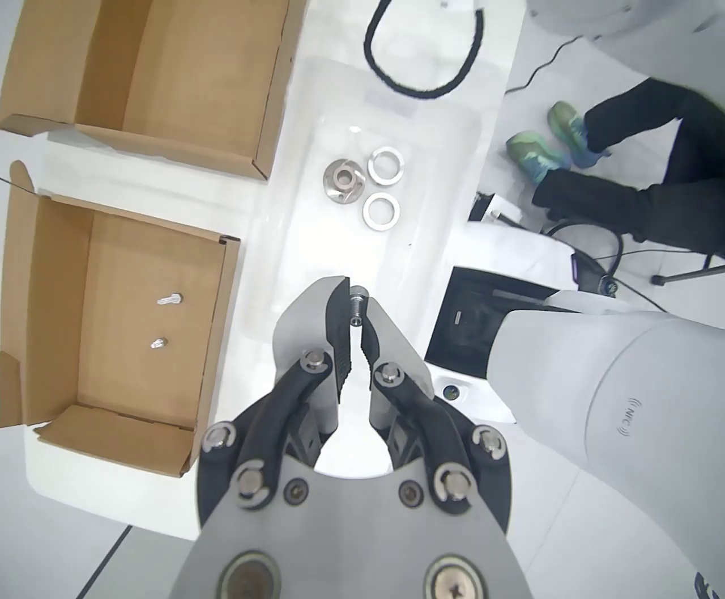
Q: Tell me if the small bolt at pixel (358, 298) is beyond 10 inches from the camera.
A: No.
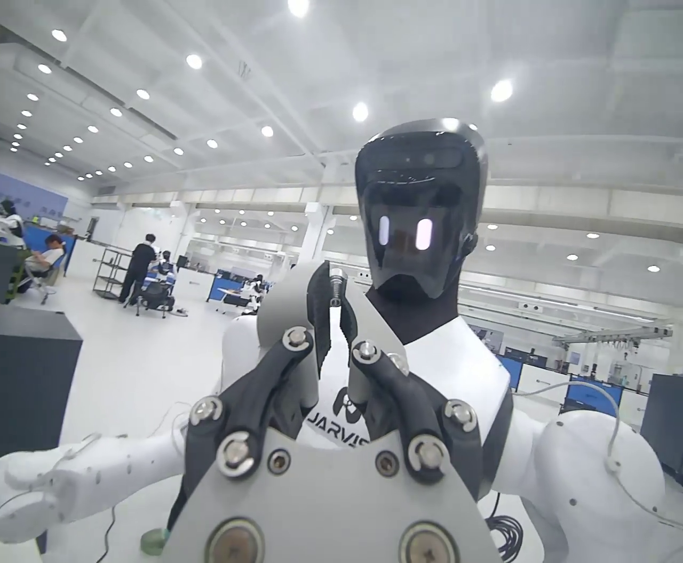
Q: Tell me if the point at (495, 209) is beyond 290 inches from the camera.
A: No.
